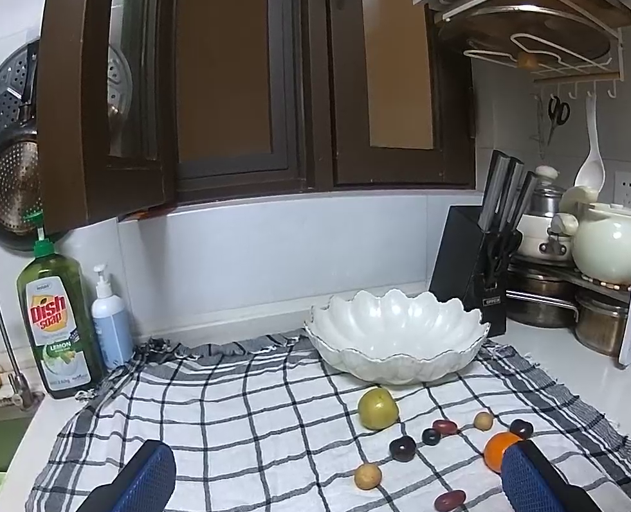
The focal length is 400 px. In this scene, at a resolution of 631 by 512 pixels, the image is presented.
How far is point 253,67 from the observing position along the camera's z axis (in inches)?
31.05

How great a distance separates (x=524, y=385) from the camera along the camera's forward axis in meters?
0.487

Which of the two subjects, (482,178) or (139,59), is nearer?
(139,59)

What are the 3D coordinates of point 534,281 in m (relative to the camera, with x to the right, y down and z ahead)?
(0.424, 0.036, 0.686)

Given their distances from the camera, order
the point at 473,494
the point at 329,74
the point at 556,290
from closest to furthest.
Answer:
the point at 473,494 → the point at 556,290 → the point at 329,74

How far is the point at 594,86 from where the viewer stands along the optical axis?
1.912 feet

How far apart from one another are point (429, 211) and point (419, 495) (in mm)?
599

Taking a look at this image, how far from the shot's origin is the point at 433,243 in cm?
81.7

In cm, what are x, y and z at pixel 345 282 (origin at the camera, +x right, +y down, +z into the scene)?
(5.9, 5.1, 77.3)

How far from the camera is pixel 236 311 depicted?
2.348 ft

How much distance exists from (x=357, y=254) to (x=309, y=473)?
47.5 cm

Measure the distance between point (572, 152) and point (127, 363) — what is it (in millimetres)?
928

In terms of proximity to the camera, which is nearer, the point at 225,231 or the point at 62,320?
the point at 62,320

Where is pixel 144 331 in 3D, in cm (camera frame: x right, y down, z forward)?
(-31.4, 12.7, 66.7)

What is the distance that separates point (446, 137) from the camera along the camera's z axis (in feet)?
2.809

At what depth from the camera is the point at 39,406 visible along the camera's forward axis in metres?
0.498

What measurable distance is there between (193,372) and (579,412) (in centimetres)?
57.7

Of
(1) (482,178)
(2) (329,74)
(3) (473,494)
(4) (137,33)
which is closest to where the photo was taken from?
(3) (473,494)

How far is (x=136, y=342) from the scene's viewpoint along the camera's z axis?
2.132 feet

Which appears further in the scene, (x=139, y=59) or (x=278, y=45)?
(x=278, y=45)

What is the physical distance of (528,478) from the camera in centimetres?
8.0

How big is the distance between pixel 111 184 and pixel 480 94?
2.634 feet

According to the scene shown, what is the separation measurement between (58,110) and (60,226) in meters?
0.125
